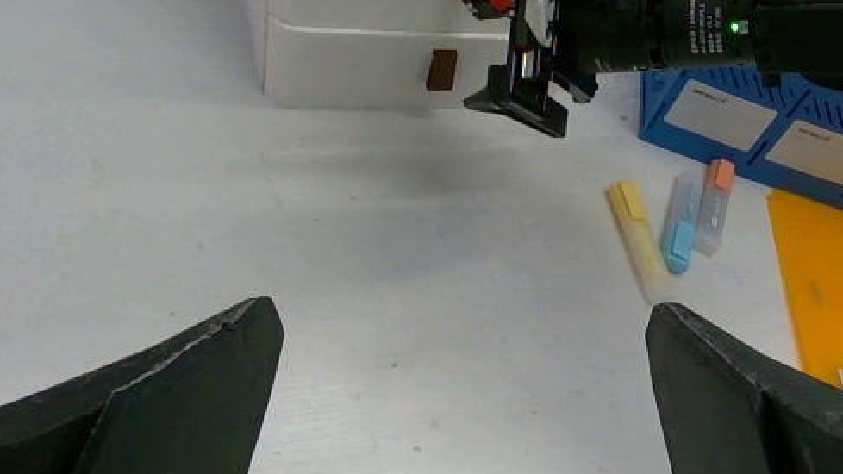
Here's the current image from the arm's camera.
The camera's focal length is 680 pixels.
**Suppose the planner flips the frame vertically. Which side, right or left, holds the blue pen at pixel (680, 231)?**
Right.

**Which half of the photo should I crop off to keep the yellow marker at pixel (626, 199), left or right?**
Left.

